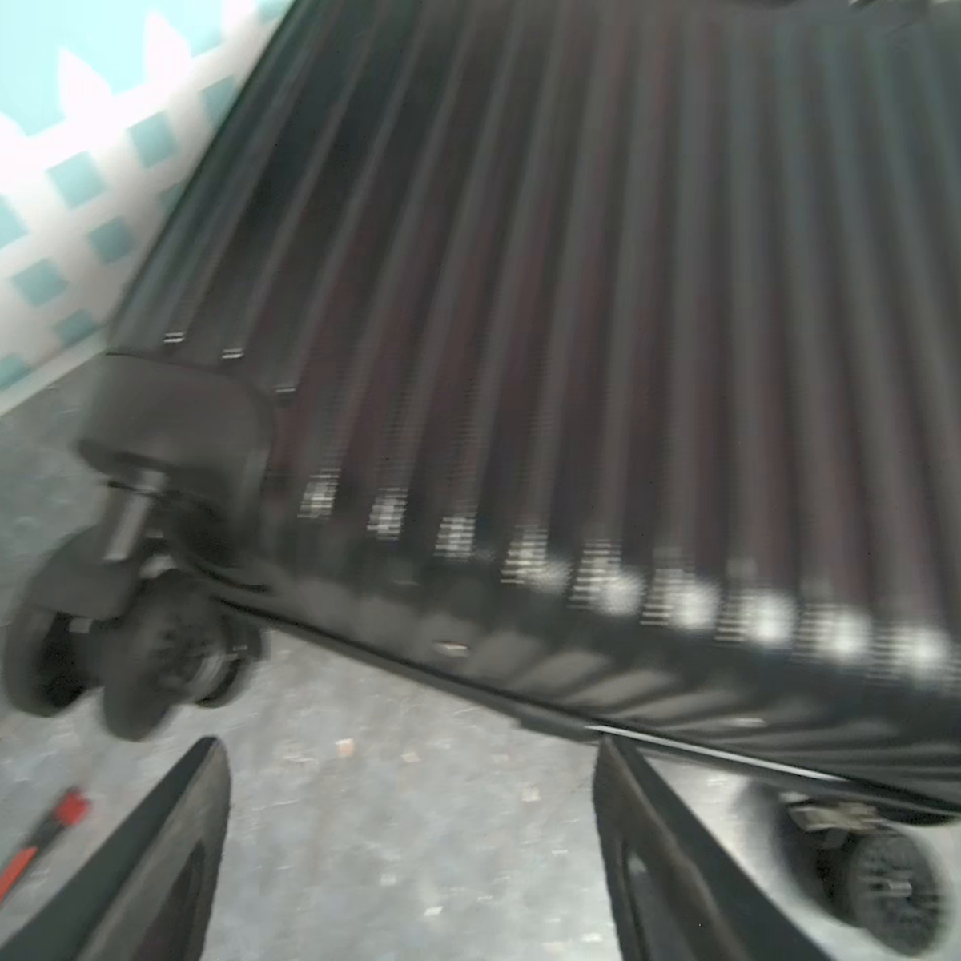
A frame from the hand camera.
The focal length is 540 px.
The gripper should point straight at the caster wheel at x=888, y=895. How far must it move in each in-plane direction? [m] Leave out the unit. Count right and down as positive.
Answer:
+0.23, +0.20
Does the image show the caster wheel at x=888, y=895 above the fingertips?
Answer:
no
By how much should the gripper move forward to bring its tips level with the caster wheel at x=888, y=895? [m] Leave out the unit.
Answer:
0.08
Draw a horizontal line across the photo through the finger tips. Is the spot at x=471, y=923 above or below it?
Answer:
below
